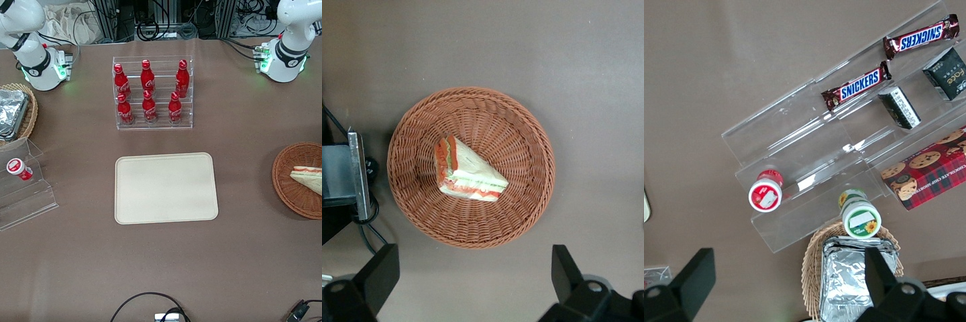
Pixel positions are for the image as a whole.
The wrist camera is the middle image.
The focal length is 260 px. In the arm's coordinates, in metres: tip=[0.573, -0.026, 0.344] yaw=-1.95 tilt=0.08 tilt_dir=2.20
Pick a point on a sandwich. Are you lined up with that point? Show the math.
Sandwich: at (467, 173)
Spot straight below the gripper: (496, 151)
Gap right in the image ≈ -0.040 m
Gap up in the image ≈ -0.011 m
Image right, in the arm's axes = (cos(yaw), sin(yaw)) = (cos(-1.95), sin(-1.95)) = (-0.370, -0.929)
Image up, in the arm's axes = (-sin(yaw), cos(yaw)) = (0.929, -0.370)
Move = gap right · image right + gap up · image up = -0.040 · (-0.370, -0.929) + (-0.011) · (0.929, -0.370) = (0.005, 0.041) m
Goal = tip + move = (0.573, -0.026) + (0.005, 0.041) = (0.578, 0.015) m
Distance to move = √(0.005² + 0.041²) = 0.041 m
Lined up (within 0.02 m)? 0.041 ≥ 0.02, so no
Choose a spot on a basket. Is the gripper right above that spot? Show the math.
Basket: at (408, 141)
Spot straight below the gripper: (496, 151)
Gap right in the image ≈ -0.155 m
Gap up in the image ≈ 0.025 m
Image right, in the arm's axes = (cos(yaw), sin(yaw)) = (cos(-1.95), sin(-1.95)) = (-0.370, -0.929)
Image up, in the arm's axes = (-sin(yaw), cos(yaw)) = (0.929, -0.370)
Move = gap right · image right + gap up · image up = -0.155 · (-0.370, -0.929) + 0.025 · (0.929, -0.370) = (0.081, 0.135) m
Goal = tip + move = (0.573, -0.026) + (0.081, 0.135) = (0.654, 0.109) m
Distance to move = √(0.081² + 0.135²) = 0.157 m
Lined up (within 0.02 m)? 0.157 ≥ 0.02, so no
